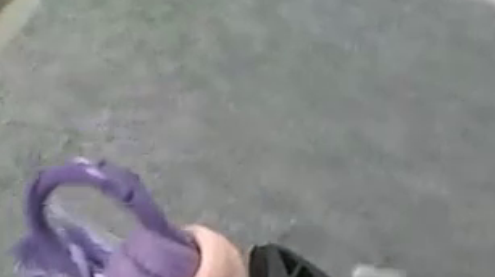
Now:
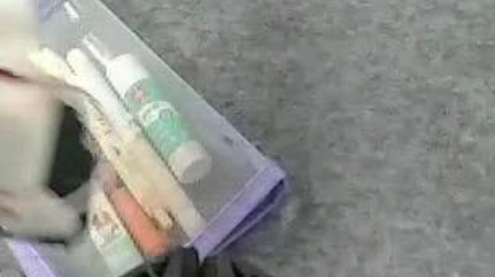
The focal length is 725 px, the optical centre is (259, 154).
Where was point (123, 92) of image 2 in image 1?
moved
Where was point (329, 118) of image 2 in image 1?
[453, 265]
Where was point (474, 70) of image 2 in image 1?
out of view
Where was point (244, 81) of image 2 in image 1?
[383, 195]
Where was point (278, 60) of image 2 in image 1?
[421, 189]
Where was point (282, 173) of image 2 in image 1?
moved
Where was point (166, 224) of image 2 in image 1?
out of view
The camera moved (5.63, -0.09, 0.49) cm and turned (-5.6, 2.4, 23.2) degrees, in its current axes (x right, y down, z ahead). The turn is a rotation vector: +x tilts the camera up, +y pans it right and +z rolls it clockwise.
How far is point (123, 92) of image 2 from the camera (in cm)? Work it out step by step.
In image 1: it moved, so can't triangulate
Depth by eye: about 39.0 cm
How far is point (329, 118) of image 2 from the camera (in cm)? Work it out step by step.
In image 1: (453, 265)
Lens distortion: small
With the camera's turn undone = (453, 265) rotated by (5.6, -2.4, -23.2) degrees = (434, 117)
Disparity in x = 434 - 329 = 105 px
Pixels from centre = 434 - 259 = 175 px
Depth = (focal length * move right - pixels from centre * move ahead) / disparity = (725 * 5.63 - 175 * 0.49) / 105 = (4081.75 - 85.75) / 105 = 3996 / 105 = 38.1 cm
